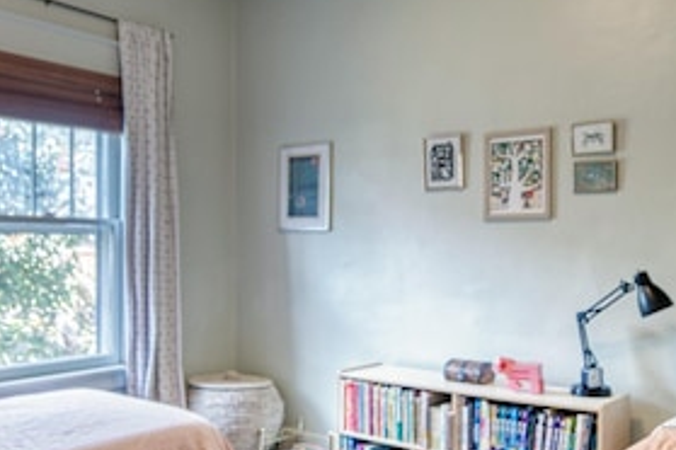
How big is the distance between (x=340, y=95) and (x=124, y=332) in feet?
5.55

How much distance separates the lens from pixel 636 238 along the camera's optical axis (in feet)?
9.21

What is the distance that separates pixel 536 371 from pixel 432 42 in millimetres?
1684

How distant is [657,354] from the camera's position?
8.93ft

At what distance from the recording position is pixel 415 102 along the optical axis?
3525 millimetres

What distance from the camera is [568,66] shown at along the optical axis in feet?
9.91

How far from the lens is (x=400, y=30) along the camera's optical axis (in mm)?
3584

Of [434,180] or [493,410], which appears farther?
[434,180]

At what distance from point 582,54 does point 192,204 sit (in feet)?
7.45

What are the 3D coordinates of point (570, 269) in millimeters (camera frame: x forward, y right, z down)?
(2972, 1024, 197)

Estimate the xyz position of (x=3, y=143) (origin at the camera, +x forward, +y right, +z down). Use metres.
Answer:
(3.33, -1.53, -0.37)

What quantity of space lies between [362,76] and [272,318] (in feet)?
4.86

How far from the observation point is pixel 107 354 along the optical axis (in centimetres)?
367

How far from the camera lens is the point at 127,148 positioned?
3.65 meters

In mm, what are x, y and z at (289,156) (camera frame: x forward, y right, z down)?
(4017, -263, -391)

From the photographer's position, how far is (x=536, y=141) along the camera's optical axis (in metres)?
3.09

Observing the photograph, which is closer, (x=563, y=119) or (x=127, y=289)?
(x=563, y=119)

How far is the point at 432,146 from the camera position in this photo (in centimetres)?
343

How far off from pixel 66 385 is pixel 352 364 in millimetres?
1425

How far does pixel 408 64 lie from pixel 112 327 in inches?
80.6
